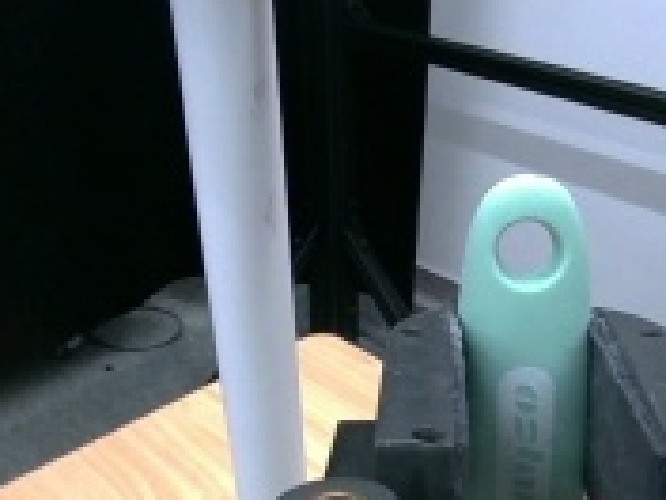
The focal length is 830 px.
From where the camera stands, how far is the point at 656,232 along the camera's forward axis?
58.37 inches

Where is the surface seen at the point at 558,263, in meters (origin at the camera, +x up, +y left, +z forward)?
(-0.002, -0.028, 0.099)

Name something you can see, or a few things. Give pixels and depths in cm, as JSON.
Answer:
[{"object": "handle", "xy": [524, 422], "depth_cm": 10.3}, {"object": "pole", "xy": [236, 232], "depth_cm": 18.4}]

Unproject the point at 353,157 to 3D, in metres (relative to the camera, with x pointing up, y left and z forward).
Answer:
(0.154, -0.040, 1.413)

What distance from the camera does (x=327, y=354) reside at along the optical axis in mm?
761

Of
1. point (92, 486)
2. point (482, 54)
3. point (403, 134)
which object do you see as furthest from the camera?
point (403, 134)

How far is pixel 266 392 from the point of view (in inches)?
7.94

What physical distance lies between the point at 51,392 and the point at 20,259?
31.6 cm

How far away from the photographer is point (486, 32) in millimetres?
1661

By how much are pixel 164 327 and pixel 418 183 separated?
66.2cm

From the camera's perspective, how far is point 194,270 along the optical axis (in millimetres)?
1864

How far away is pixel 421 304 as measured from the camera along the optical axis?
2.025 meters

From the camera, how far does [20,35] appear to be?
144.1cm

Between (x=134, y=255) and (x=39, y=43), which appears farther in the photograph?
(x=134, y=255)

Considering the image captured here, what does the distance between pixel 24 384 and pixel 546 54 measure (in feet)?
4.058

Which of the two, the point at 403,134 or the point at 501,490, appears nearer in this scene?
the point at 501,490

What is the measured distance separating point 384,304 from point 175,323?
55.9 cm

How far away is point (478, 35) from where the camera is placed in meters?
1.675
